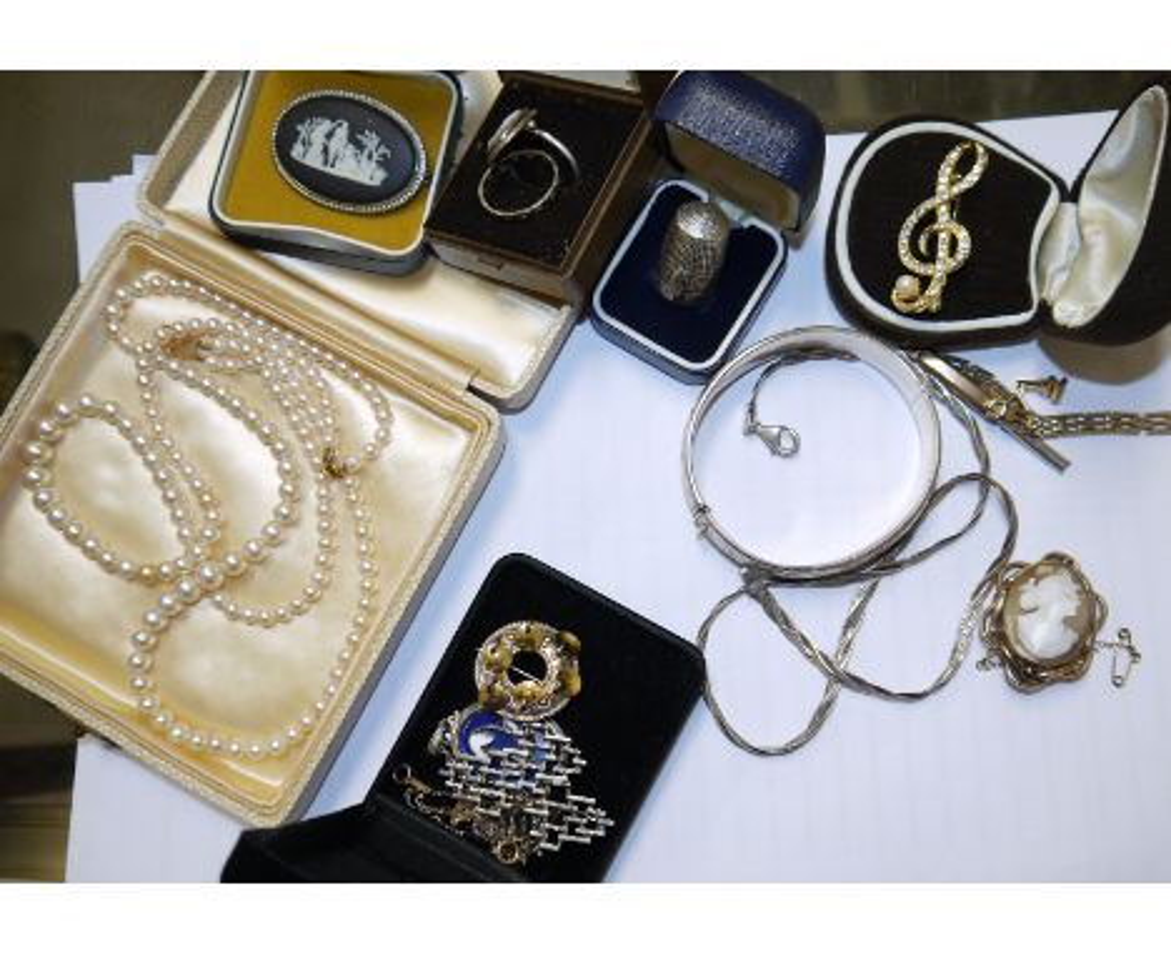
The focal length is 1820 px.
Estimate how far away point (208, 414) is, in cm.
48.1
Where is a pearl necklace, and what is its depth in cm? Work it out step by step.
Position in the image: (198, 504)
Endpoints: (208, 289), (253, 759)
Size in pixels = sqrt((253 - 208)**2 + (759 - 289)**2) = 472 px
Real size ~ 12.3 cm
Depth = focal length * real size / size in pixels = 1820 * 12.3 / 472 = 47.4 cm
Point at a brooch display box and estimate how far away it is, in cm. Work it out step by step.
Position in the image: (594, 722)
Endpoints: (223, 877), (684, 641)
Size in pixels = sqrt((684 - 223)**2 + (877 - 641)**2) = 518 px
Real size ~ 13.0 cm
Depth = focal length * real size / size in pixels = 1820 * 13.0 / 518 = 45.7 cm
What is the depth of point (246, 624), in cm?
46.9
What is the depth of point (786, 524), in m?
0.470
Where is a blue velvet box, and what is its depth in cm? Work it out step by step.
Position in the image: (754, 196)
Endpoints: (656, 366), (766, 86)
Size in pixels = sqrt((766 - 656)**2 + (366 - 86)**2) = 301 px
Real size ~ 7.7 cm
Depth = focal length * real size / size in pixels = 1820 * 7.7 / 301 = 46.6 cm
